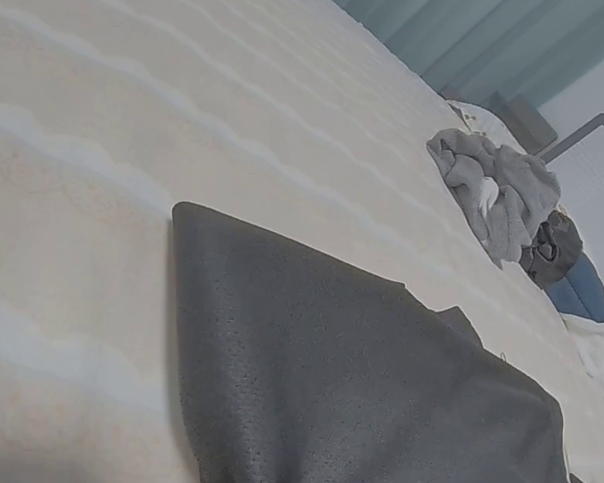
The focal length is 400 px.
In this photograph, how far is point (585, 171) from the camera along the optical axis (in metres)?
1.307

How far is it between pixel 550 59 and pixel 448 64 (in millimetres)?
467

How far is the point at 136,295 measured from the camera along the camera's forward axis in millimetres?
117

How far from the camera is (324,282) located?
0.550 ft

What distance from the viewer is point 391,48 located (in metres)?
1.528

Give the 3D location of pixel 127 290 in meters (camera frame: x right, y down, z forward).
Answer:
(-0.054, 0.014, 0.116)

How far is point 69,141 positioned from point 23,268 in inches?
2.38

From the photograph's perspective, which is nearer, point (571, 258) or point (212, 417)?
point (212, 417)

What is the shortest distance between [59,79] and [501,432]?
0.966ft

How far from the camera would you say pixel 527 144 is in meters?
1.542

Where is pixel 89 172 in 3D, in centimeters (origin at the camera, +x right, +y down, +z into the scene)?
(-7.5, -2.7, 13.4)

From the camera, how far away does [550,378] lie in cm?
41.7

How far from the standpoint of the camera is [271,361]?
0.405 feet

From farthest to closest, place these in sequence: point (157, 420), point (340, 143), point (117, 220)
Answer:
point (340, 143) > point (117, 220) > point (157, 420)

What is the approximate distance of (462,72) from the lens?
1620 millimetres

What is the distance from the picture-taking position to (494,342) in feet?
1.073

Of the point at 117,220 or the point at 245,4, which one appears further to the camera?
the point at 245,4

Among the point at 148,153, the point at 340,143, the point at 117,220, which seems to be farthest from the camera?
the point at 340,143

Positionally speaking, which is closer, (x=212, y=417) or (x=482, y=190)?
(x=212, y=417)

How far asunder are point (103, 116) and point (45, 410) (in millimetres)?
124

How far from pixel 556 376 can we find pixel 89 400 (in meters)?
0.530

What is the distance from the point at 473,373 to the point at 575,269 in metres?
0.593

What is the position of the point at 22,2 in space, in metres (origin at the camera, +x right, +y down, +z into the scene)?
(-0.139, -0.132, 0.168)
